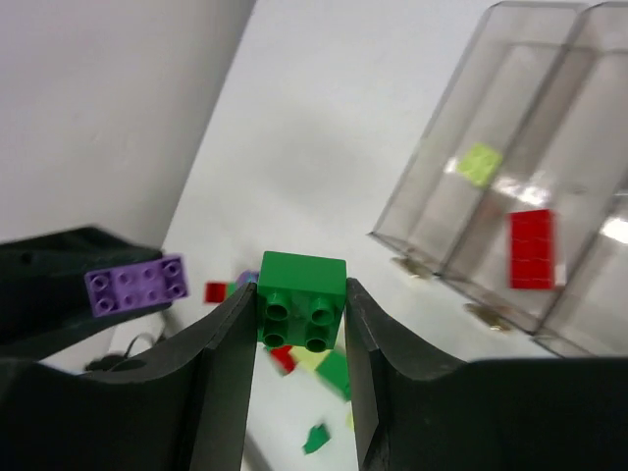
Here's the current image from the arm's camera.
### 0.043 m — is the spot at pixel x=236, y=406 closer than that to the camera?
No.

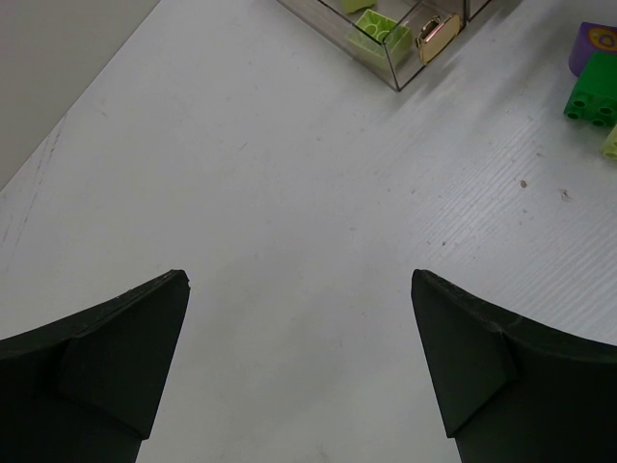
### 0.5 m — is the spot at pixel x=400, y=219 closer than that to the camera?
Yes.

